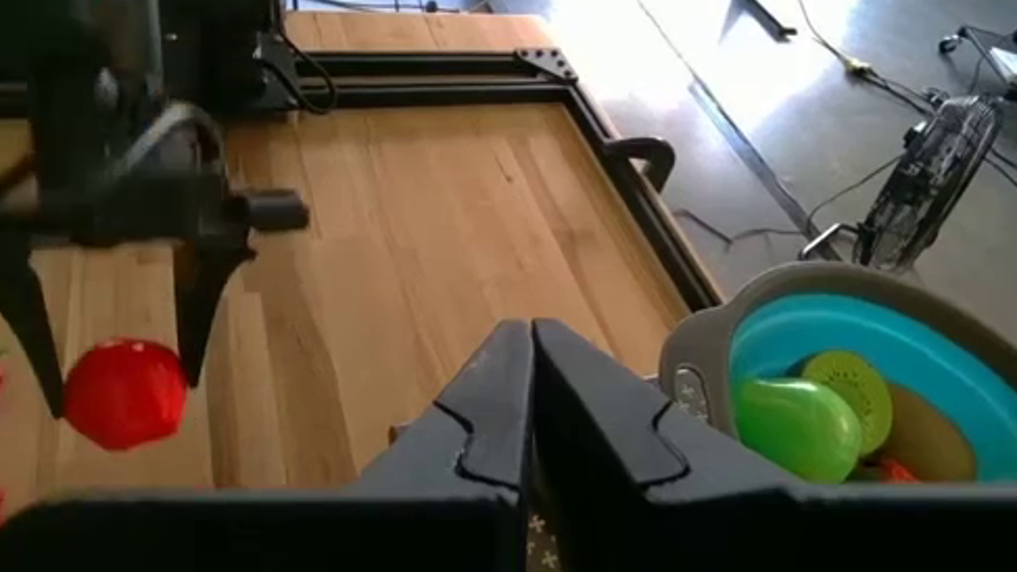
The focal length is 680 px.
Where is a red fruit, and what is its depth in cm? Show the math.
Pixel: (124, 389)
Opposite edges: (125, 339), (125, 447)
Apparent size = 447 − 339 = 108 px
Real size ≈ 5.0 cm
Depth = focal length × real size ÷ apparent size = 680 × 5.0 ÷ 108 = 31.5 cm
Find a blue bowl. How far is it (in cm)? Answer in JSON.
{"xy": [807, 322], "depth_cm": 35.3}
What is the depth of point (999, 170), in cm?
266.3
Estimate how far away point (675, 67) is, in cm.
268.4
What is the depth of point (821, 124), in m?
2.62
